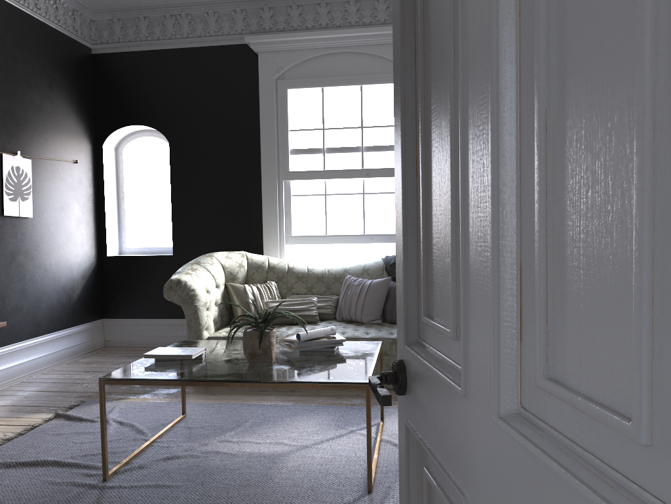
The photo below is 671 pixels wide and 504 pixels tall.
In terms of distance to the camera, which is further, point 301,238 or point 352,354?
point 301,238

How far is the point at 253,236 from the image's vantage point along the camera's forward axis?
6697mm

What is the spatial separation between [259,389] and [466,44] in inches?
172

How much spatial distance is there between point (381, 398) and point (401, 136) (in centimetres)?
54

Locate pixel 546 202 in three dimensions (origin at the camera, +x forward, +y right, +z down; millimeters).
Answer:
(653, 237, -69)

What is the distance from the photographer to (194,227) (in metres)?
6.79

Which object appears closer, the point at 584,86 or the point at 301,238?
the point at 584,86

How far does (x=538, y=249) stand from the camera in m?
0.66

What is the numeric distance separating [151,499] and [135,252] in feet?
15.7

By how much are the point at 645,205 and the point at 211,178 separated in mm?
6544

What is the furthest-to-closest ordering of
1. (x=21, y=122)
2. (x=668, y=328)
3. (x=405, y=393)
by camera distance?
(x=21, y=122) > (x=405, y=393) > (x=668, y=328)

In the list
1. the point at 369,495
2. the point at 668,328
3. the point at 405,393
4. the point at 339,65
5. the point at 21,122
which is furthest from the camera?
the point at 339,65

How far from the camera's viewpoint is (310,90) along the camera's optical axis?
21.1ft

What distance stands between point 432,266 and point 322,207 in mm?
5467

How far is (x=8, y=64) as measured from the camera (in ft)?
17.9

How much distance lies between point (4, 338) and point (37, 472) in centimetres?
256

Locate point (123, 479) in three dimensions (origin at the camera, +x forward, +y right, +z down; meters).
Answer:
(3.14, -1.14, 1.16)

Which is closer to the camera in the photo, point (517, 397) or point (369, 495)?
point (517, 397)

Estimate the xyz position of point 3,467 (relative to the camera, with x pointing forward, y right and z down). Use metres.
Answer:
(3.32, -1.89, 1.16)

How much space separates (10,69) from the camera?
547 centimetres

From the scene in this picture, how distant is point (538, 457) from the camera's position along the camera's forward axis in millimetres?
640

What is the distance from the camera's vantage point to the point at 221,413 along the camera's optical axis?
4263mm

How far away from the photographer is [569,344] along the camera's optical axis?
62 centimetres
